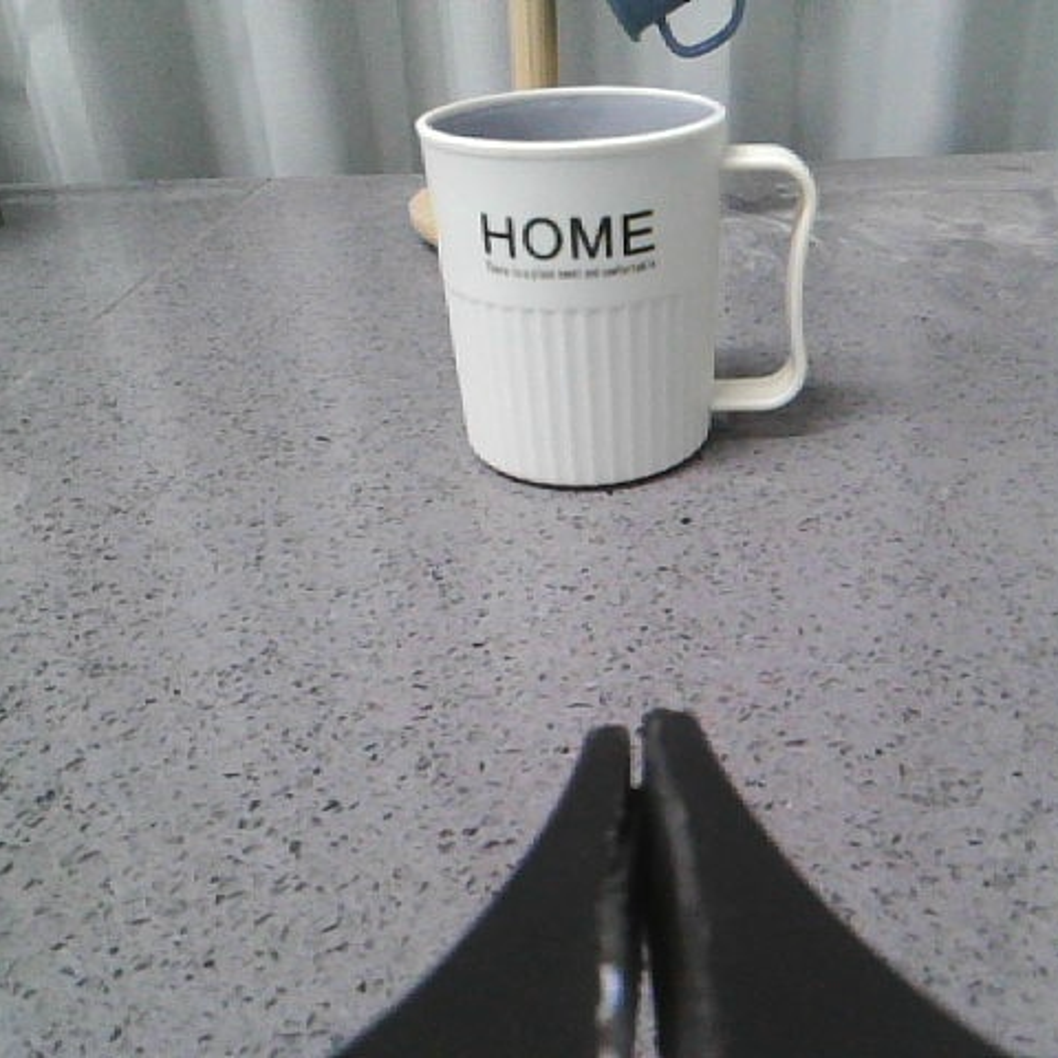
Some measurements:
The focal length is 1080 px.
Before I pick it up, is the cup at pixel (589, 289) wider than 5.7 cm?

Yes

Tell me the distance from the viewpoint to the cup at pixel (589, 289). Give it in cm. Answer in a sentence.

The cup at pixel (589, 289) is at a depth of 27.5 cm.

